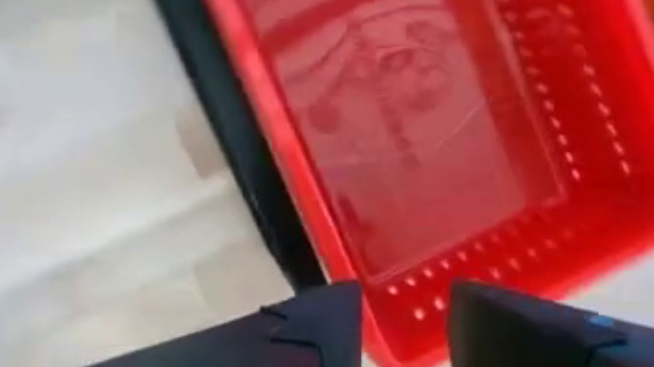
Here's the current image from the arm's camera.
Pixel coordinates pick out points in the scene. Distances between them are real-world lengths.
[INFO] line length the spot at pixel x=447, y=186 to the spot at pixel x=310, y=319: 14.4 cm
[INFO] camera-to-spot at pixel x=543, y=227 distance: 20.9 cm
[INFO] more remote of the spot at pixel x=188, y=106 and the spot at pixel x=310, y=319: the spot at pixel x=188, y=106
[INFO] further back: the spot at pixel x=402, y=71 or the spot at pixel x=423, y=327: the spot at pixel x=402, y=71
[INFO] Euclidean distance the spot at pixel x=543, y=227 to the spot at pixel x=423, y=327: 6.3 cm
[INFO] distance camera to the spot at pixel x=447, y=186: 22.0 cm
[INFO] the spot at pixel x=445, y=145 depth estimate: 22.1 cm
